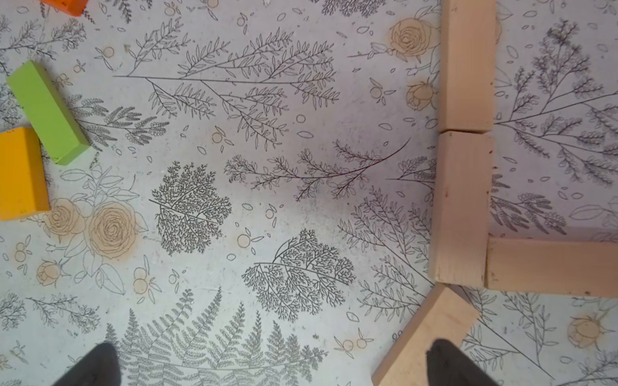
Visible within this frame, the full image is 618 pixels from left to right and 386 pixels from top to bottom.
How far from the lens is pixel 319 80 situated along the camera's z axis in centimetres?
24.1

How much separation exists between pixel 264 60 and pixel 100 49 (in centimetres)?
12.9

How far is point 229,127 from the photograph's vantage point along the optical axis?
0.785 feet

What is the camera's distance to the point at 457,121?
0.227 m

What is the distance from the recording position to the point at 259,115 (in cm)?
24.0

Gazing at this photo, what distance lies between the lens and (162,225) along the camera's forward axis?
23.7cm

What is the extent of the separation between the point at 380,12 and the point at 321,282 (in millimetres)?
184

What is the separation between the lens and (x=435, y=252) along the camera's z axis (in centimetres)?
22.7

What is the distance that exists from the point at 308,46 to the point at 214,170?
108 millimetres

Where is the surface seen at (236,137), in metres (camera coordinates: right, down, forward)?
(-0.054, -0.038, 0.239)

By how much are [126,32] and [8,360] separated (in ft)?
0.809

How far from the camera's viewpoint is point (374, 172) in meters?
0.240

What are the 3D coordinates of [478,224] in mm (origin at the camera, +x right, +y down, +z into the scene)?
(104, 18, 225)

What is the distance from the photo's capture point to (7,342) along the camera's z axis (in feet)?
0.764
